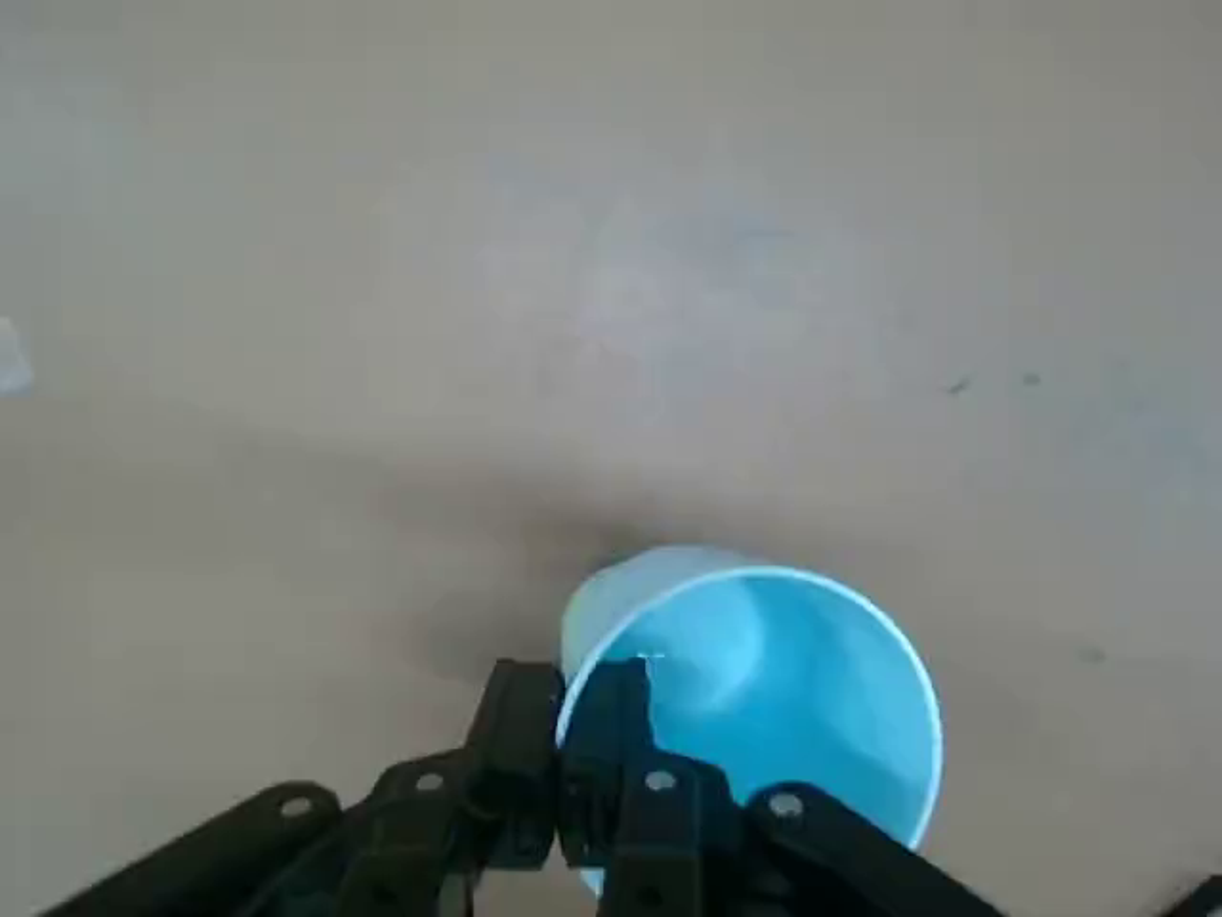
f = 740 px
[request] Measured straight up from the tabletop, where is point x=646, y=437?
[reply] ~0.0 centimetres
